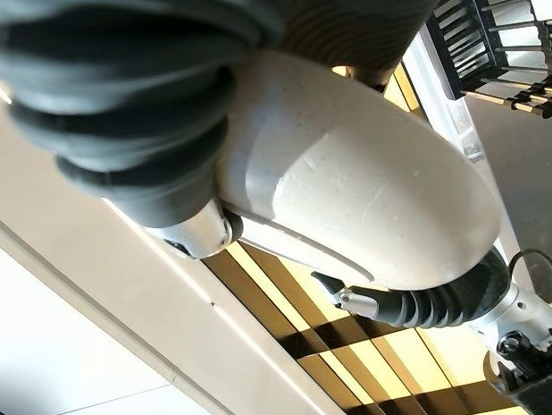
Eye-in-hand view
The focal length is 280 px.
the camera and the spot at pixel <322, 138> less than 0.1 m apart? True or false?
True.
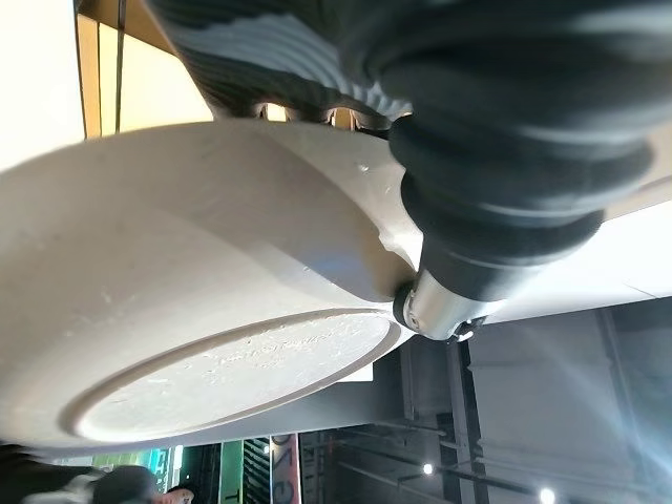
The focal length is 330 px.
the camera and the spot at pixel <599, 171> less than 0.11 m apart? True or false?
True.
